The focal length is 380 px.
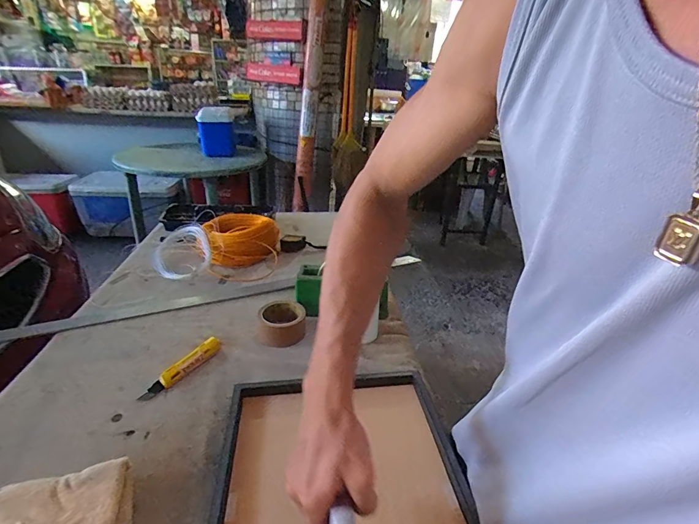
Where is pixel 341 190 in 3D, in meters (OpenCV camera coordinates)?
(-0.062, -0.540, 2.854)

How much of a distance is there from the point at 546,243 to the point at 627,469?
12.3 centimetres

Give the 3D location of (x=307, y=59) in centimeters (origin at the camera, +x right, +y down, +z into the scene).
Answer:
(-24.7, -117.9, 220.8)

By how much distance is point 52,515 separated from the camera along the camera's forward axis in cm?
42.8

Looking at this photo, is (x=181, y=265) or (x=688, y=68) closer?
(x=688, y=68)

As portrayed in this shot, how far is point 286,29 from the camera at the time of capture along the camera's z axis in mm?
2258

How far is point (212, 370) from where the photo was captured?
687mm

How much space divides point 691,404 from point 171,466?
0.575 m

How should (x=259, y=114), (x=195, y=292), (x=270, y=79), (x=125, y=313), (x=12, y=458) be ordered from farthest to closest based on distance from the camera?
(x=259, y=114)
(x=270, y=79)
(x=195, y=292)
(x=125, y=313)
(x=12, y=458)

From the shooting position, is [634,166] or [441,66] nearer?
[634,166]

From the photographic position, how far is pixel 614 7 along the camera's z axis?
0.157m

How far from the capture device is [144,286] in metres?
0.947

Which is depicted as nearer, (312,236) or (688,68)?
(688,68)

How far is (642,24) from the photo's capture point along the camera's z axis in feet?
0.478

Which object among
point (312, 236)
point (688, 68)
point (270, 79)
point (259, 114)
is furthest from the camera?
point (259, 114)

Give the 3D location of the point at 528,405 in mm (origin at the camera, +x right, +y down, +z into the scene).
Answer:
(127, 102, 270)

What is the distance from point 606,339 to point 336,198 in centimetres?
267.2

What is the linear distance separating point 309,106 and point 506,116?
7.494 ft

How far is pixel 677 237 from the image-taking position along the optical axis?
14.1 cm

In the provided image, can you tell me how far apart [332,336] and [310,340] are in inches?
16.46

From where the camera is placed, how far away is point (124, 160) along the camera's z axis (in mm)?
2297

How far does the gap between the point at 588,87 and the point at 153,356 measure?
77.8 cm

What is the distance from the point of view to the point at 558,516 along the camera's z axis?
0.260m
